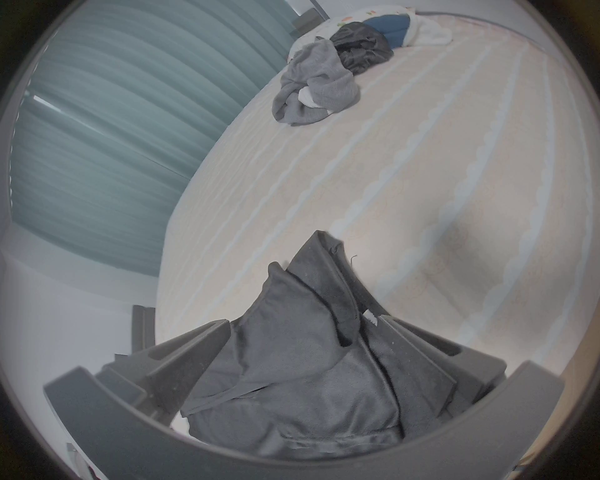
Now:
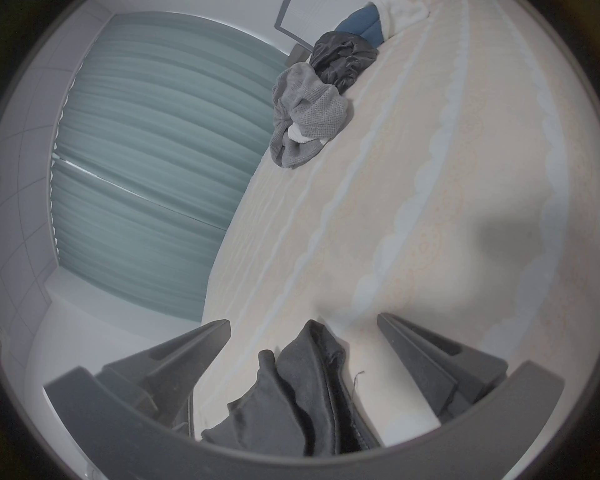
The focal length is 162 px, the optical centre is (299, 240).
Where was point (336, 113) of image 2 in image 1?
[348, 95]
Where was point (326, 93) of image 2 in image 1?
[345, 77]
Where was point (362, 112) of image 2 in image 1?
[367, 101]
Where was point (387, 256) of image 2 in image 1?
[371, 192]
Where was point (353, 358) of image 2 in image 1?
[348, 248]
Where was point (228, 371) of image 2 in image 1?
[212, 301]
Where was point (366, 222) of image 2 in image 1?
[359, 173]
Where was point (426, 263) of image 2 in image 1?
[392, 197]
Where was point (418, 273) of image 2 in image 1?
[388, 201]
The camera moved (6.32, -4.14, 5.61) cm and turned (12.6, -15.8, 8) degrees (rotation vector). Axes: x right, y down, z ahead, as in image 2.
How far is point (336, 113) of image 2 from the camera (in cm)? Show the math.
Match in image 1: (348, 95)
Lens distortion: too large to triangulate
Depth ≈ 17.9 cm
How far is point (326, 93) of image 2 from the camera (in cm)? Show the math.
Match in image 1: (345, 77)
Lens distortion: too large to triangulate
Depth ≈ 17.5 cm
